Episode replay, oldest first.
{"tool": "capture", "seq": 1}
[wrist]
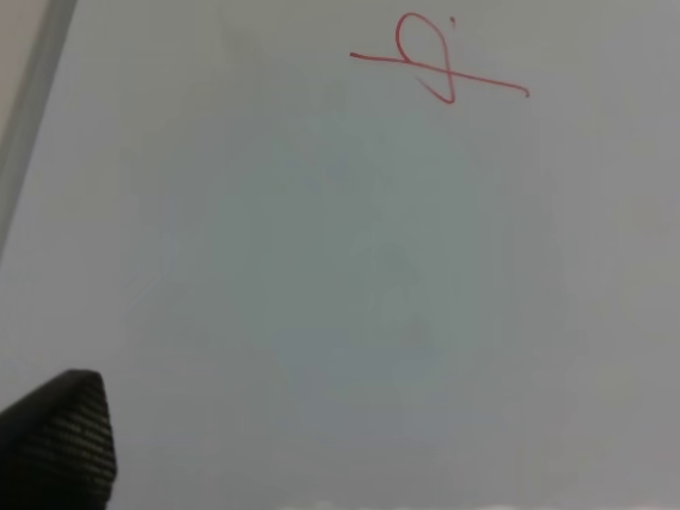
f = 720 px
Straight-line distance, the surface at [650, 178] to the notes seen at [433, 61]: 154 millimetres.
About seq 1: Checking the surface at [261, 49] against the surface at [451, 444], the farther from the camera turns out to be the surface at [261, 49].
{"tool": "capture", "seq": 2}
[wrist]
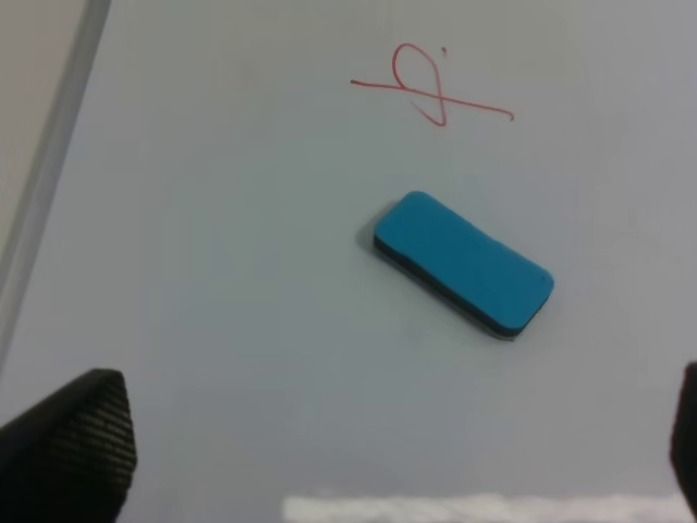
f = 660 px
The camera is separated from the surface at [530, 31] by 503 millimetres.
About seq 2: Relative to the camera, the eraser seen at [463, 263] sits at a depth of 400 millimetres.
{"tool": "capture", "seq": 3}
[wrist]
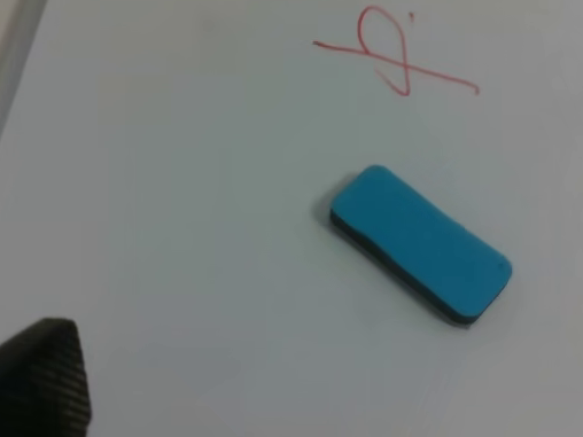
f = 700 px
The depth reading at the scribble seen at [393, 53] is 478 millimetres.
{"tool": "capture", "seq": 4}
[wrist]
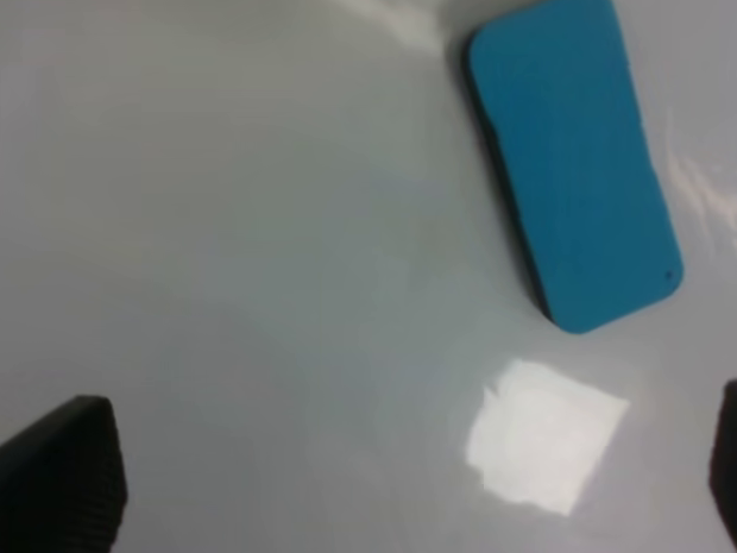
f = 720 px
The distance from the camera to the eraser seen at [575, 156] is 244 millimetres.
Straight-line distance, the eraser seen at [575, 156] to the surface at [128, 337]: 164 millimetres.
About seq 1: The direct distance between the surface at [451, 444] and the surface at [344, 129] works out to 199 millimetres.
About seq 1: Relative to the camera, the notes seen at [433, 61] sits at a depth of 474 millimetres.
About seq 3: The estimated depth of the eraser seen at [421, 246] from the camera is 404 millimetres.
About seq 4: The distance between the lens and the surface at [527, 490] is 287 millimetres.
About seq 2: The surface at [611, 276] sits 421 millimetres from the camera.
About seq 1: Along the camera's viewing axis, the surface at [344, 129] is 451 millimetres out.
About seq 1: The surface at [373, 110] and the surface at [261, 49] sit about 85 millimetres from each other.
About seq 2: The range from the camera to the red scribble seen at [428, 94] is 474 millimetres.
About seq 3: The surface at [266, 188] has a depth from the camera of 433 millimetres.
